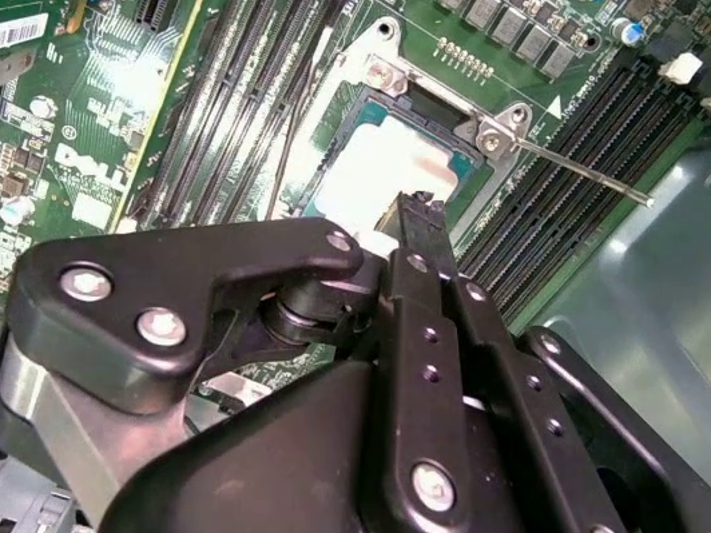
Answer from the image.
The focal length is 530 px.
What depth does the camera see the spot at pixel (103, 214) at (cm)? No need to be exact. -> ~21 cm.
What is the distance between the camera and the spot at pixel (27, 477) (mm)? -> ~256 mm.
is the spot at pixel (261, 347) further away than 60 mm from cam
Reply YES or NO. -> YES.
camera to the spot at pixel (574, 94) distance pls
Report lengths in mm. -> ~183 mm.
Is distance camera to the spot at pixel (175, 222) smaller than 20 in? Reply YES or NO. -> YES.
